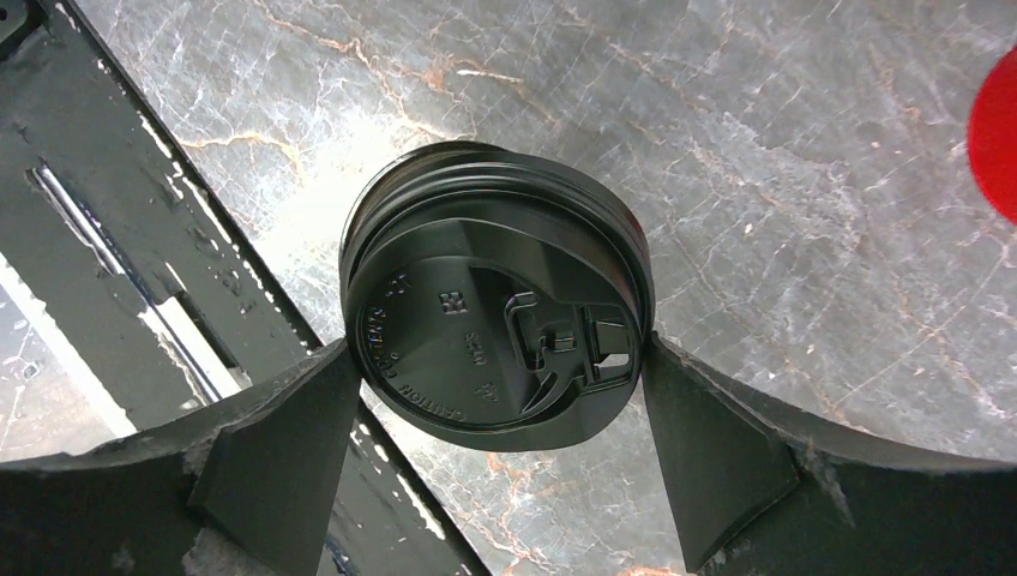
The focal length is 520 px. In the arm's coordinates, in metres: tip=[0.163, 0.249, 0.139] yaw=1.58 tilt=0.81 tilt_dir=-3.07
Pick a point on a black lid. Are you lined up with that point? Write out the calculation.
Black lid: pixel (495, 264)
Going straight down, the gripper lands at: (500, 348)
Error right in the image: about 0.000 m
Error up in the image: about 0.024 m
Image right, in the arm's axes = (cos(yaw), sin(yaw)) = (cos(1.58), sin(1.58)) = (-0.009, 1.000)
Image up, in the arm's axes = (-sin(yaw), cos(yaw)) = (-1.000, -0.009)
Move = error right * image right + error up * image up = 0.000 * (-0.009, 1.000) + 0.024 * (-1.000, -0.009) = (-0.024, 0.000) m
New position = tip + move = (0.163, 0.249) + (-0.024, 0.000) = (0.139, 0.249) m
Length of the move = sqrt((-0.024)^2 + 0.000^2) = 0.024 m
Lined up (within 0.02 m)? 0.024 >= 0.02, so no
